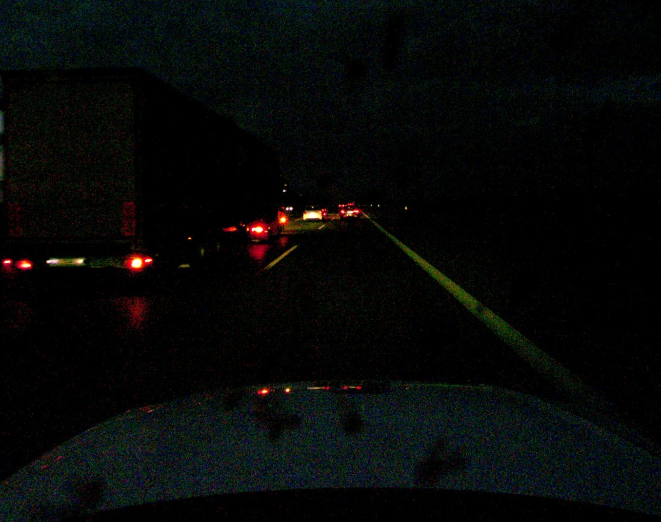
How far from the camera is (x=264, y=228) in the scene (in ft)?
64.6

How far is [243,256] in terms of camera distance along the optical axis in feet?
46.8

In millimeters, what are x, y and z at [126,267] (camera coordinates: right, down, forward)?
(-3427, 84, 8190)

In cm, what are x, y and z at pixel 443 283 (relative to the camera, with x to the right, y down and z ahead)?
(213, 40, 890)

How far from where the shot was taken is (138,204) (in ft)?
26.7

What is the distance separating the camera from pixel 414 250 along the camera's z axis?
14.9 metres

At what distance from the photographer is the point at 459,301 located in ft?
23.7

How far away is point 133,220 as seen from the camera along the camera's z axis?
7.99 meters

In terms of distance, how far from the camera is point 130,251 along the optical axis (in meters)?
8.24

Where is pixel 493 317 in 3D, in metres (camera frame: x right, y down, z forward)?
(2.14, 0.71, 6.23)

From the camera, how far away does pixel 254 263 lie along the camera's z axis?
12.7m

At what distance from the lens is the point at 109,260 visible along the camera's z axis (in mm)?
7477
